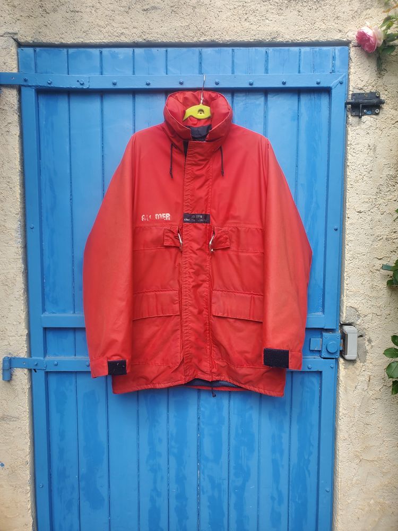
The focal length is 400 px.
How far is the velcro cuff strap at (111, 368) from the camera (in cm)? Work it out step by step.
Edges: (90, 370), (126, 366)
Physical size: about 11.8 cm
Size in pixels = sqrt((126 - 90)^2 + (370 - 366)^2) = 36 px
Depth = focal length * physical size / size in pixels = 400 * 11.8 / 36 = 131.1 cm
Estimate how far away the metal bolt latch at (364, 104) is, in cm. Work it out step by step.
Edges: (345, 105), (384, 102)
Physical size: about 12.3 cm
Size in pixels = sqrt((384 - 345)^2 + (105 - 102)^2) = 39 px
Depth = focal length * physical size / size in pixels = 400 * 12.3 / 39 = 126.2 cm
